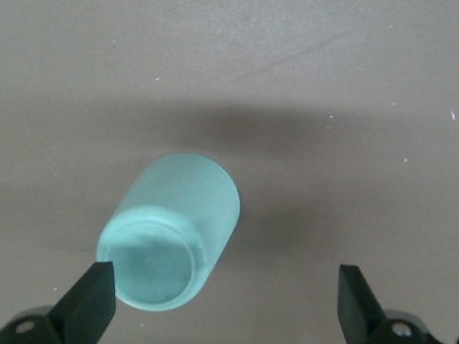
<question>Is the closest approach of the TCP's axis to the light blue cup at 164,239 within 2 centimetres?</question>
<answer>no</answer>
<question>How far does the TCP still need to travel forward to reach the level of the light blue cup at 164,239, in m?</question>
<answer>roughly 0.019 metres</answer>
